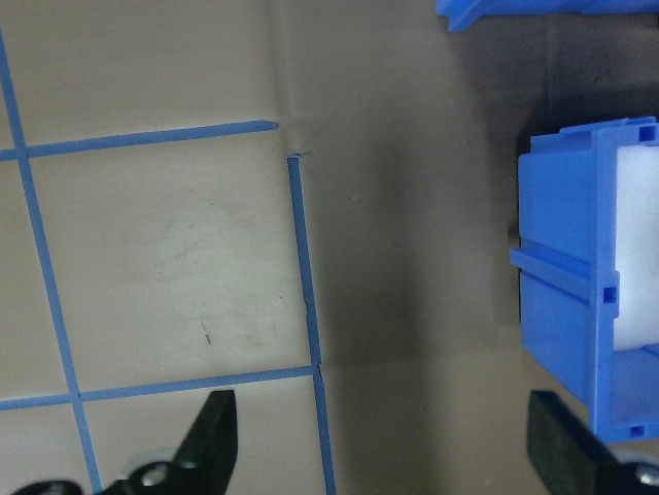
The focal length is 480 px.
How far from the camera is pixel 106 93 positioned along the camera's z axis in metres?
0.414

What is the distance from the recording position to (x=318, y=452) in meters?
0.483

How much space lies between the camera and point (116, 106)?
41.7cm

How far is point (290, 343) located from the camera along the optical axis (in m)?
0.461

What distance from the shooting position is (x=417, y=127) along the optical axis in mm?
428

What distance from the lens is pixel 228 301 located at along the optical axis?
1.482 ft

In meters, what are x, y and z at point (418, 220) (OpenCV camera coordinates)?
(0.079, -0.026, 0.443)

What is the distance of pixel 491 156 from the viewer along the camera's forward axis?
0.435 metres

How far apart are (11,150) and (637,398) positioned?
0.562 m

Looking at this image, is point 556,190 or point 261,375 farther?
point 261,375

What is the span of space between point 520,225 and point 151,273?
0.343 meters

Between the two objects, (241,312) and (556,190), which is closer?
(556,190)

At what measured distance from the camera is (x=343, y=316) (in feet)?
1.503

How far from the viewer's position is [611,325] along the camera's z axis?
315 mm

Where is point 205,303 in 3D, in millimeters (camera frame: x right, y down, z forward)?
(-122, 53, 452)

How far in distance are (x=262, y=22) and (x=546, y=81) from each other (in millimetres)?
255

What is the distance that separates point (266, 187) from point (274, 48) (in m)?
0.119

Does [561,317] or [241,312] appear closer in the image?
[561,317]

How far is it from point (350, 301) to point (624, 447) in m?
0.326

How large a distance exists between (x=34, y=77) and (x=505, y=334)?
48.8 centimetres

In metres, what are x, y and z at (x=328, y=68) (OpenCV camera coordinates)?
(-0.004, -0.157, 0.416)
